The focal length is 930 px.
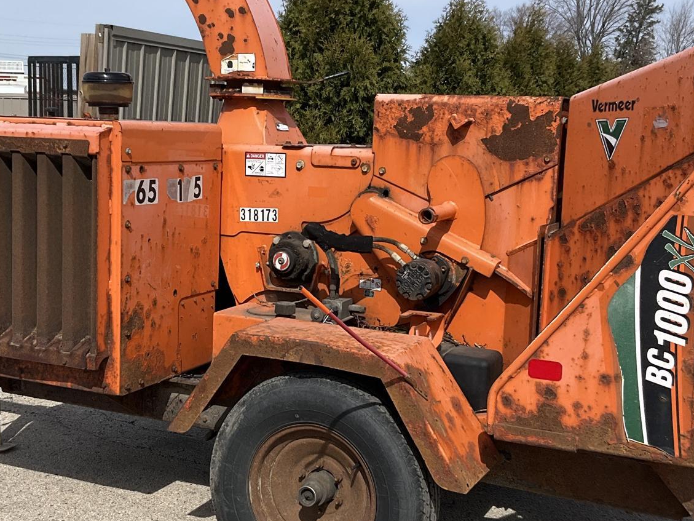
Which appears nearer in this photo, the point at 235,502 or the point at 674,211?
the point at 674,211

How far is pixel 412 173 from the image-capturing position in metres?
4.37

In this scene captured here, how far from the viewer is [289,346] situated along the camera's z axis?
12.5ft

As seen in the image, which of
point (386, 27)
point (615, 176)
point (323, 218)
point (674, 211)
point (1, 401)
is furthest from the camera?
point (386, 27)

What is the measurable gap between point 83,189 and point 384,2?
833cm

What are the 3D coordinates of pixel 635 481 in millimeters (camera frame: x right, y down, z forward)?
(1140, 872, 3725)

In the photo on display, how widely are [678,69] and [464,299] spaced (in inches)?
53.0

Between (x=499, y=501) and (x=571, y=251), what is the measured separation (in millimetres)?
1722

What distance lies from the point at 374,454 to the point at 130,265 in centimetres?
142

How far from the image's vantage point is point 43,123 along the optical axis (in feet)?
14.1

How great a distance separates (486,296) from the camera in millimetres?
4240

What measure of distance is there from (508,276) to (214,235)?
1581 mm

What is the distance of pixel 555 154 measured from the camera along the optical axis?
407cm

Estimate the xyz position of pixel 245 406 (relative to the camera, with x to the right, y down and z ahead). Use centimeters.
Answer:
(-43, 62, 392)

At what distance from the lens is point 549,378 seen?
3.50m

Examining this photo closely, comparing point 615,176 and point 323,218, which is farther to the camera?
point 323,218

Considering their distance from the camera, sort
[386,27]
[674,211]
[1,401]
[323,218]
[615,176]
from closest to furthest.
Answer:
[674,211] < [615,176] < [323,218] < [1,401] < [386,27]

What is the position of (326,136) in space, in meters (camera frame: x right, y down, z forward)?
(-0.26, -1.51, 11.34)

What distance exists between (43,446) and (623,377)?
12.2 ft

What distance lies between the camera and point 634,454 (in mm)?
3377

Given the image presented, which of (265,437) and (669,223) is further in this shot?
(265,437)

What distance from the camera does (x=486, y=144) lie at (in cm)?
420

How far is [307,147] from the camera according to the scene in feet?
15.3
